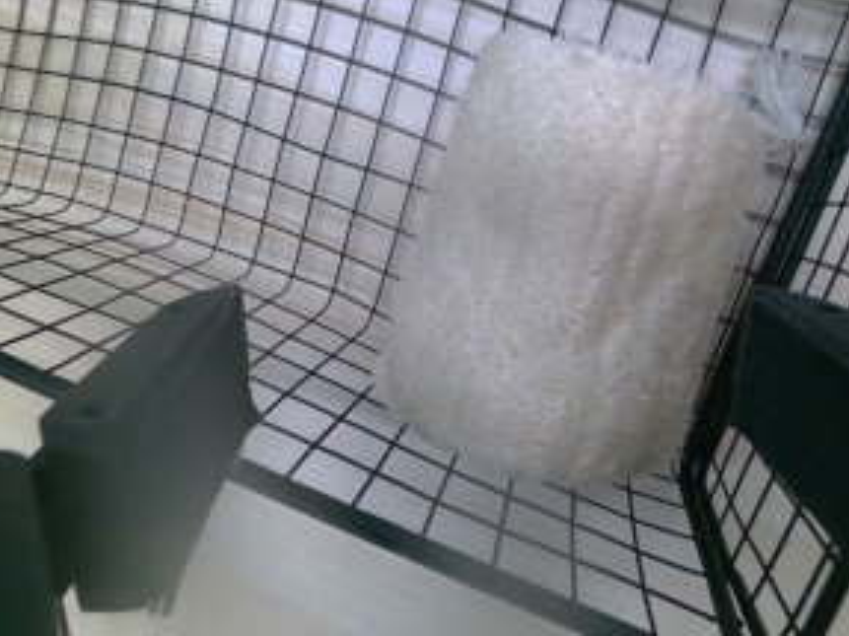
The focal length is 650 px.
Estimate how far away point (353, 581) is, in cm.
20.1
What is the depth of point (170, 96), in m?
0.20
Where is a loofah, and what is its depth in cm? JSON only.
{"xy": [495, 427], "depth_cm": 11.3}
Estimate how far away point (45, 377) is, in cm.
12.0
